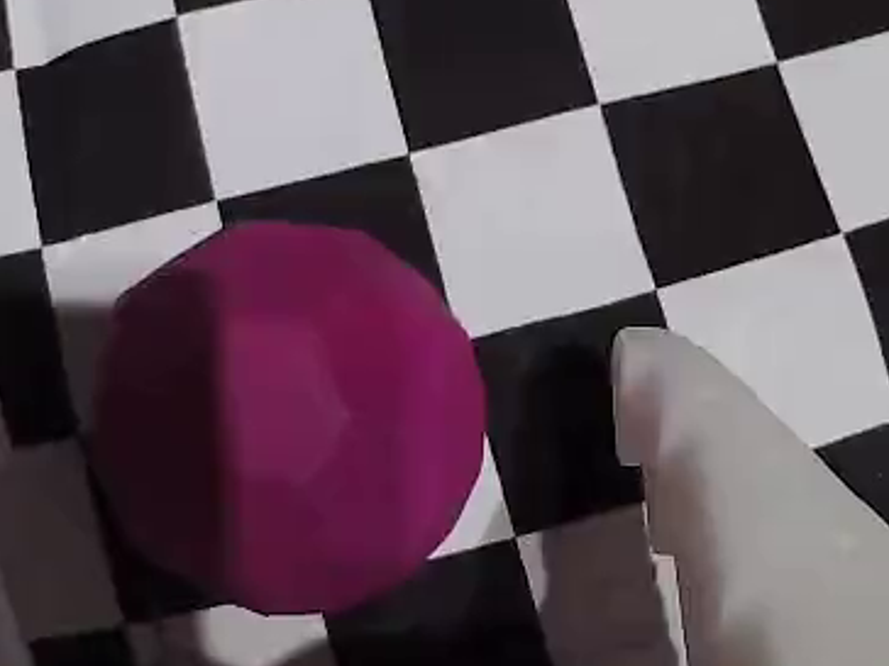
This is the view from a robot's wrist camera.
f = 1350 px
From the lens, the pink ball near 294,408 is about 10 centimetres away.
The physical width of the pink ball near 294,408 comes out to 3 centimetres.
